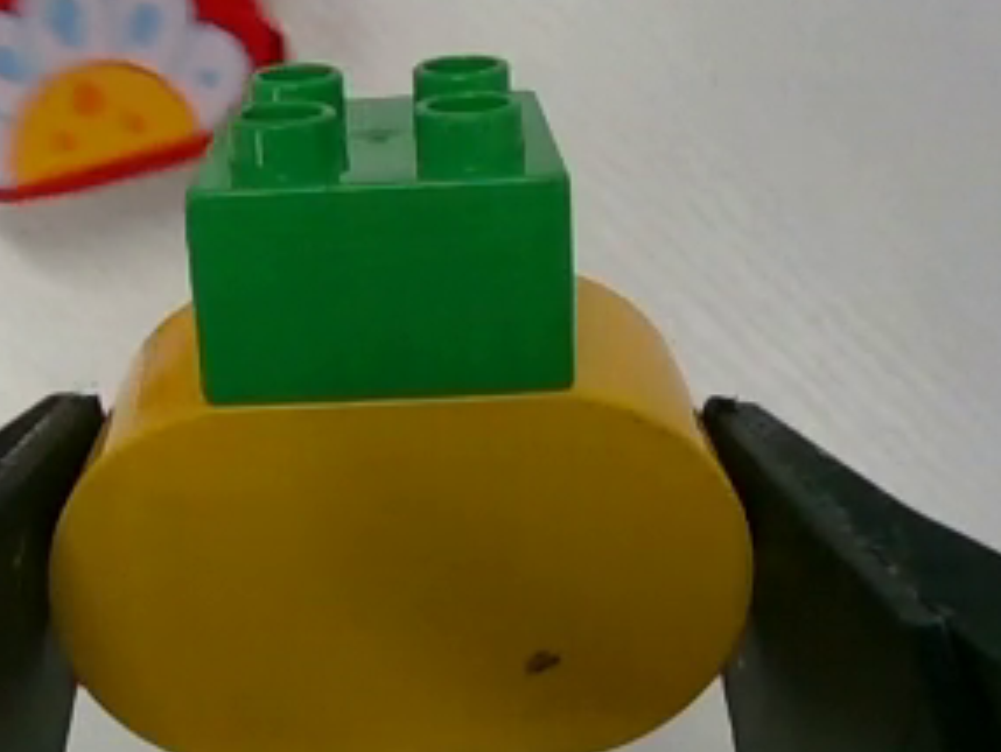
### Not the length, the width: how wide is the dark green brick @ (383, 243)? [cm]
2.8

### Depth to the dark green brick @ (383, 243), please. [cm]
10.3

